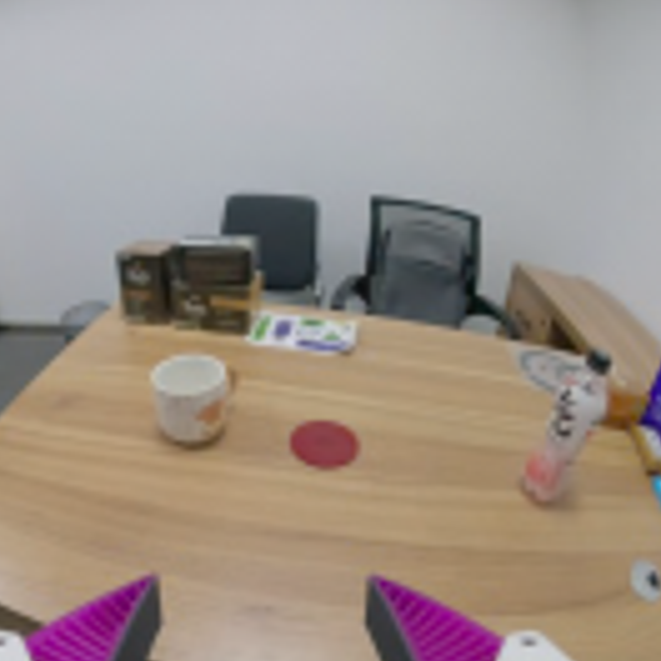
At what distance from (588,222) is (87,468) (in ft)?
7.240

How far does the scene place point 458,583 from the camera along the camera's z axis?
1.249 ft

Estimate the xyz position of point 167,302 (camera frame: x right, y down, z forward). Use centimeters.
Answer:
(-30.5, -6.1, 79.7)

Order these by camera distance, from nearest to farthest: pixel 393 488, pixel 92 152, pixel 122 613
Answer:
pixel 122 613, pixel 393 488, pixel 92 152

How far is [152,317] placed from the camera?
797 mm

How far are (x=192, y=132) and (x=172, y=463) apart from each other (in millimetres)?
1715

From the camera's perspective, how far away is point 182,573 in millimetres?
353

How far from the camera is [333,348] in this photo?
785mm

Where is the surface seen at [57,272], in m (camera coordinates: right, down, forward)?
(-1.446, -0.382, 2.042)

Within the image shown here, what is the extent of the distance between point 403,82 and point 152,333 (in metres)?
1.549

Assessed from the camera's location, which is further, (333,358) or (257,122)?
(257,122)

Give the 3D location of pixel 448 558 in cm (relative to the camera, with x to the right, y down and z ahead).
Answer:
(13.3, 23.2, 40.9)

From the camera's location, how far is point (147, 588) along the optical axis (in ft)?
0.384

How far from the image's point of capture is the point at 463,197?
1.849 m

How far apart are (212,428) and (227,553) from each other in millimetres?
169

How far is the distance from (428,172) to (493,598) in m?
1.762

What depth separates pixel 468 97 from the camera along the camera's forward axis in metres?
1.654

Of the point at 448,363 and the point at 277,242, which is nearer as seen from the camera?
the point at 448,363

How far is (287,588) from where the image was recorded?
358mm

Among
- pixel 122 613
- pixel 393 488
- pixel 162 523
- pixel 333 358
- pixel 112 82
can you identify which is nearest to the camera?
pixel 122 613

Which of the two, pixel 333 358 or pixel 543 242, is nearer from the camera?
pixel 333 358

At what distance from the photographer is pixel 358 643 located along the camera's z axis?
313 mm

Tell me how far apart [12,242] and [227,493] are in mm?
2338
